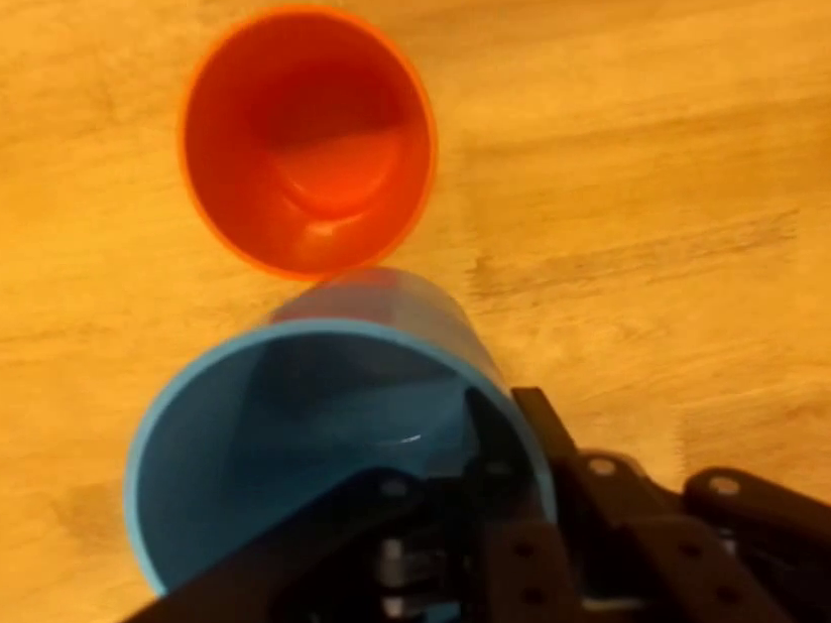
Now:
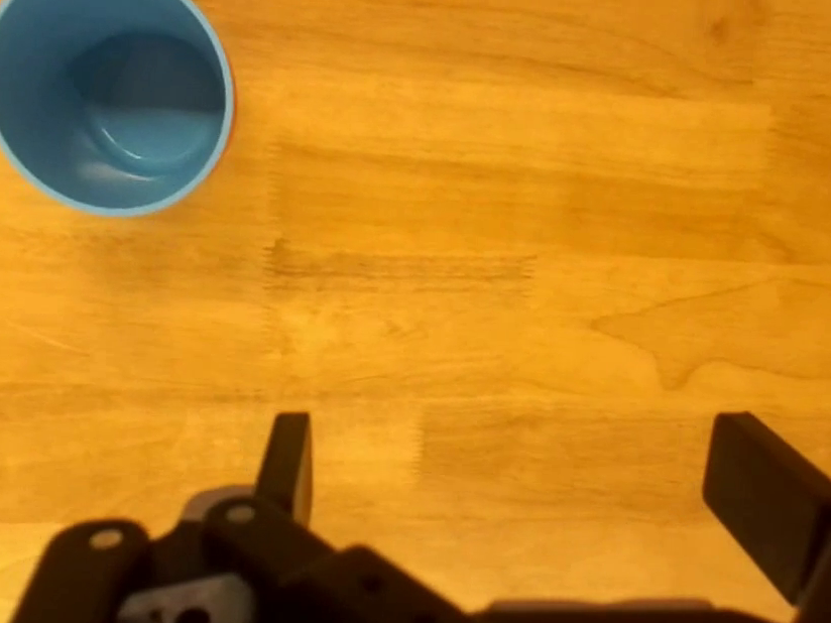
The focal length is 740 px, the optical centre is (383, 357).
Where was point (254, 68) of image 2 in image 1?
[420, 71]
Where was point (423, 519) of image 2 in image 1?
hidden
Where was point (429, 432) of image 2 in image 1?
[690, 441]
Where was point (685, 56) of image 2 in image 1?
out of view
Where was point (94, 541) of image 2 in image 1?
on the gripper
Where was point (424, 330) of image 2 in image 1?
[666, 325]
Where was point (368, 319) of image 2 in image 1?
[597, 325]
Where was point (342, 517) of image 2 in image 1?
hidden
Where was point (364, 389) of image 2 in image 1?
[605, 405]
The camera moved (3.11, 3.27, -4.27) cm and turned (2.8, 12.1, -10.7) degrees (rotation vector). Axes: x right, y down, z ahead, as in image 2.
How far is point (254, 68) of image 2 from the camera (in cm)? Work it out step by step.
Match in image 1: (420, 71)
Lens distortion: small
Corrected for the turn = (420, 71) rotated by (-2.8, -12.1, 10.7) degrees = (313, 108)
Shift in x = 313 − 254 = 59 px
Pixels from centre = 313 − 383 = -70 px
Depth = (focal length × move right − pixels from centre × move ahead) / shift = (740 × 3.11 − (-70) × (-4.27)) / 59 = (2301.4 − 298.9) / 59 = 2002.5 / 59 = 33.9 cm
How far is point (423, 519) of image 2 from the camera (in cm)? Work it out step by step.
Match in image 1: hidden, so can't triangulate
Depth ≈ 41.1 cm
